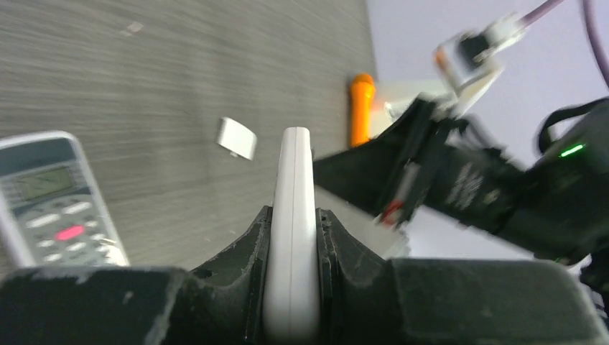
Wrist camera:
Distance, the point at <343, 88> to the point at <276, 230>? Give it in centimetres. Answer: approx. 57.0 centimetres
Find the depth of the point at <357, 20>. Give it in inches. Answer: approx. 29.7 inches
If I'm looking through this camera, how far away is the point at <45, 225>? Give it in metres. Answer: approx. 0.189 metres
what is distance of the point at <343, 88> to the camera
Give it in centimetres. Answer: approx. 63.5 centimetres
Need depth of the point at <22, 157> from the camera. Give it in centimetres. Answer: approx. 18.4 centimetres
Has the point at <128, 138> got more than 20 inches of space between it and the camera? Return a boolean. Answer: false
